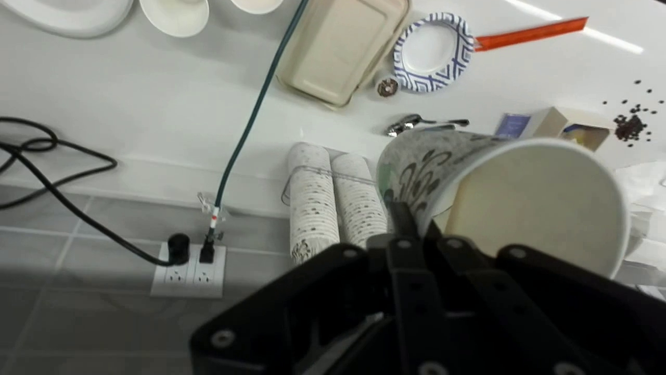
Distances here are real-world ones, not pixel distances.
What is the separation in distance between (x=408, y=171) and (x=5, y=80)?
0.814m

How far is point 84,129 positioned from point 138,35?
24.3cm

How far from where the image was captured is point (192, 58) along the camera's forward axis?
27.08 inches

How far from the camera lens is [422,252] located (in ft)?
0.404

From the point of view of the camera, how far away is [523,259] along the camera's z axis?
0.116 metres

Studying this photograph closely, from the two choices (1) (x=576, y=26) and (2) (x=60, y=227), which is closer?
(2) (x=60, y=227)

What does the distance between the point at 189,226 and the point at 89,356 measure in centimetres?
28.4

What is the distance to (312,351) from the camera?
0.106 metres

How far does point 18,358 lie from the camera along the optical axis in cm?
51.2

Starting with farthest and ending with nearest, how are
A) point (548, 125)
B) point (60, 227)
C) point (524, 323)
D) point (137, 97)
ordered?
point (548, 125), point (137, 97), point (60, 227), point (524, 323)

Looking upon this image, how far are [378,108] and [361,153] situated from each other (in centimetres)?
12.9

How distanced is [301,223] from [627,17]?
0.736m

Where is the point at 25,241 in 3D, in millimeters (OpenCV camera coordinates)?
(-515, 87, 634)

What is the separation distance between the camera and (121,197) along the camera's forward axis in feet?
2.504

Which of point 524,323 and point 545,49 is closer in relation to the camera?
point 524,323

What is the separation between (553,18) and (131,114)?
829mm

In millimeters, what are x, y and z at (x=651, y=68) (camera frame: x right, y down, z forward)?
(678, -259, 820)

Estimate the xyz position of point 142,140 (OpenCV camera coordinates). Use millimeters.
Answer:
(-403, -102, 797)

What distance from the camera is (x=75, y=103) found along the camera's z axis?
720mm

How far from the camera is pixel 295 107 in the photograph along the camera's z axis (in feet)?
2.611

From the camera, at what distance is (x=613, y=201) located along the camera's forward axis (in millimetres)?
151

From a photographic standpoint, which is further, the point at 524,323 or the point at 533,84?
the point at 533,84

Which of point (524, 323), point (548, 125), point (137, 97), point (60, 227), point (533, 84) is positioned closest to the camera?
point (524, 323)
